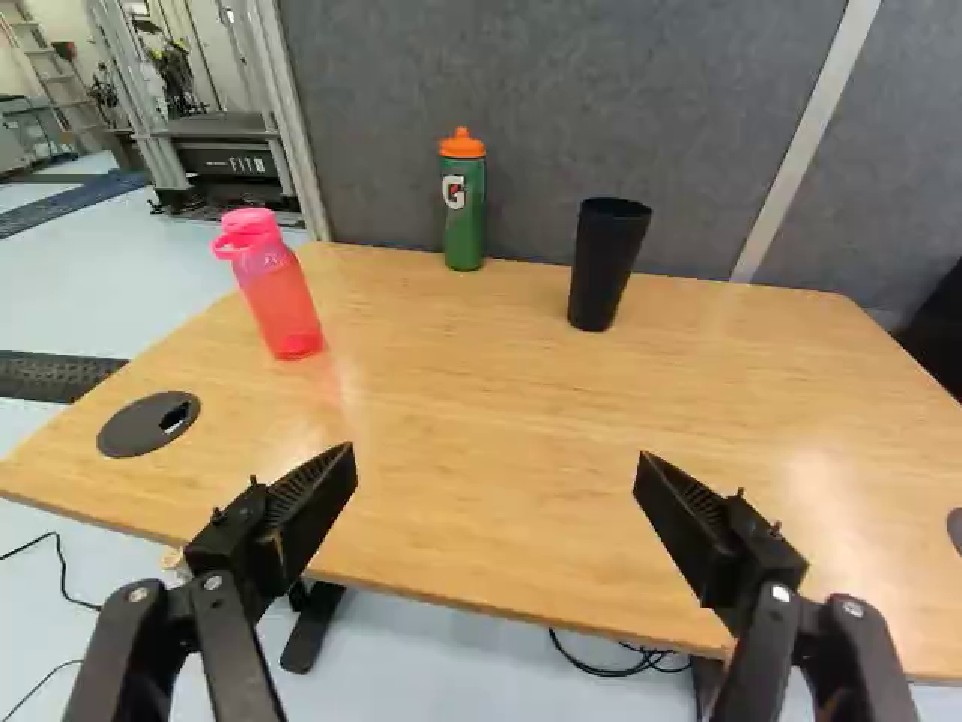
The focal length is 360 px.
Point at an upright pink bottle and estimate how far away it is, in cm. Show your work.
Location: (277, 300)
Edges: (243, 297), (301, 268)
Apparent span = √((301 - 243)² + (297 - 268)²) = 65 px
Actual span ≈ 6.9 cm
Depth = focal length × actual span / apparent span = 360 × 6.9 / 65 = 38.2 cm
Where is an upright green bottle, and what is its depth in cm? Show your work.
Location: (466, 212)
Edges: (444, 199), (486, 199)
Apparent span = 486 - 444 = 42 px
Actual span ≈ 7.0 cm
Depth = focal length × actual span / apparent span = 360 × 7.0 / 42 = 60.0 cm
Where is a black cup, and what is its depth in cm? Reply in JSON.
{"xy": [608, 265], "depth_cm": 46.0}
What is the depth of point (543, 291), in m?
0.627
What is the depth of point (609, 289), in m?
0.484
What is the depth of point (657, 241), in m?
0.682
